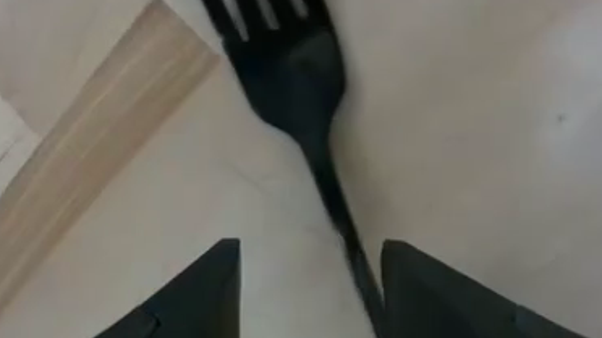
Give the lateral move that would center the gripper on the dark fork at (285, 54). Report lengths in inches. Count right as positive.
-0.2
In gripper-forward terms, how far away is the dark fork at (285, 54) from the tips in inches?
1.0
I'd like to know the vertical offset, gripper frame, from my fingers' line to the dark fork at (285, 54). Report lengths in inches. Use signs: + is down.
-1.5
